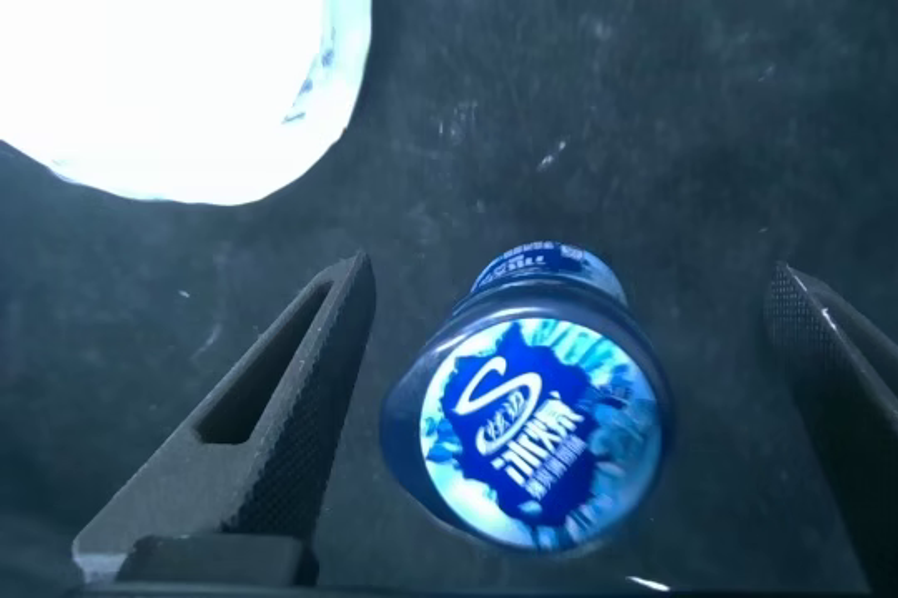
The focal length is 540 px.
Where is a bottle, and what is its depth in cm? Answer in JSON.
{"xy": [523, 414], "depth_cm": 9.0}
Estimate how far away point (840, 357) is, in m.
0.10
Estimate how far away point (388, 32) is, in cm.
15.1
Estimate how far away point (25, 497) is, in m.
0.19
